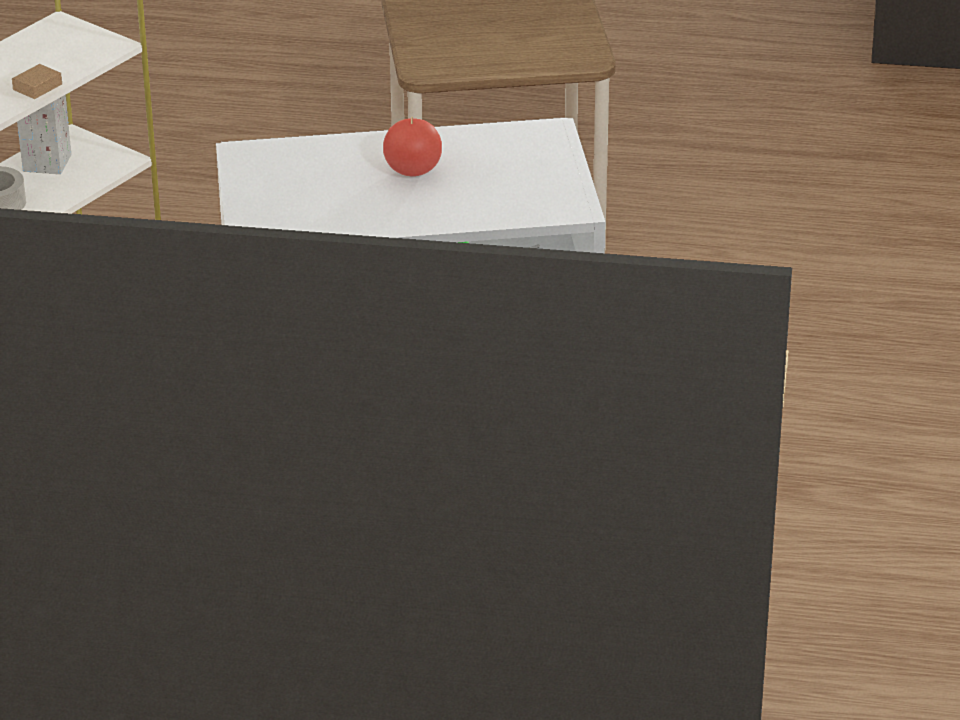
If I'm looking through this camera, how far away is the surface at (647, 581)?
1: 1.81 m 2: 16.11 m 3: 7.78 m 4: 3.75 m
4

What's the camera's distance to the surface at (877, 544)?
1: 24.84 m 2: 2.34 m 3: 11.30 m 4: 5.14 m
4

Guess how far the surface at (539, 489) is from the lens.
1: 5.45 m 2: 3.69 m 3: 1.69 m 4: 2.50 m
2

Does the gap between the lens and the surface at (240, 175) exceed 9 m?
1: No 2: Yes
1

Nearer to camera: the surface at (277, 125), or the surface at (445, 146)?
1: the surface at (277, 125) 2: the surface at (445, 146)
2

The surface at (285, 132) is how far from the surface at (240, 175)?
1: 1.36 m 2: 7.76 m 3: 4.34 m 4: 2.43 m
4

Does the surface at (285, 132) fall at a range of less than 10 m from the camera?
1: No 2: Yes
2

